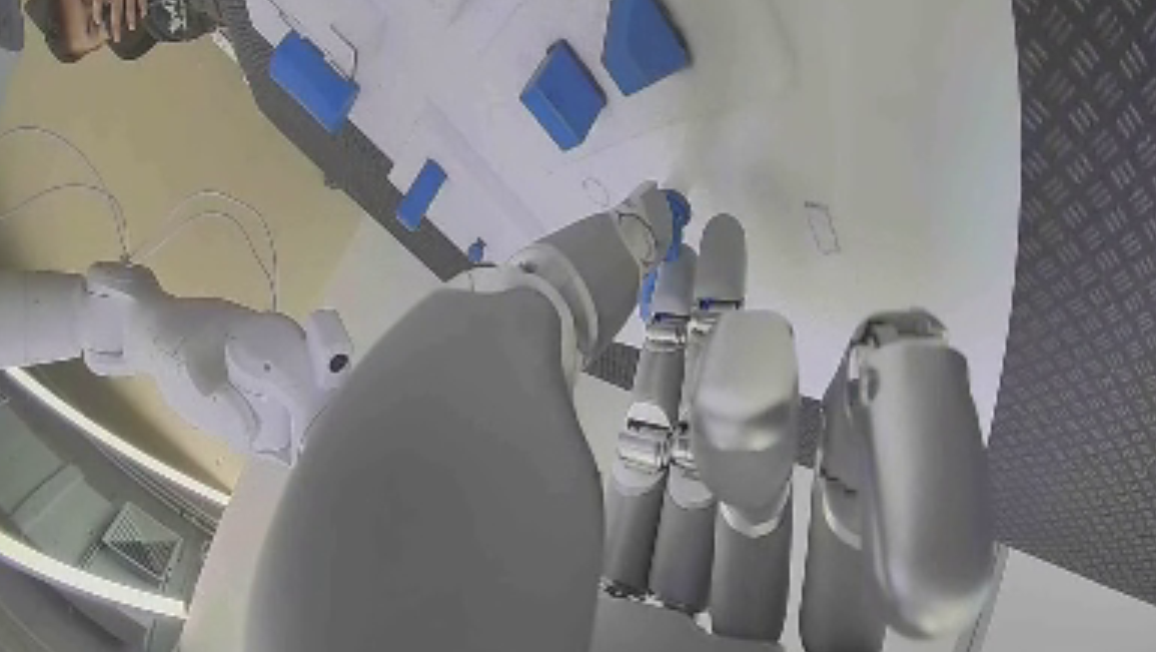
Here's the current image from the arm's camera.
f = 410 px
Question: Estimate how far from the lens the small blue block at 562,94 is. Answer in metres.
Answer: The camera is 0.12 metres from the small blue block at 562,94.

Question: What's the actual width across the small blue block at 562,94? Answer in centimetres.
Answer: About 2 centimetres.

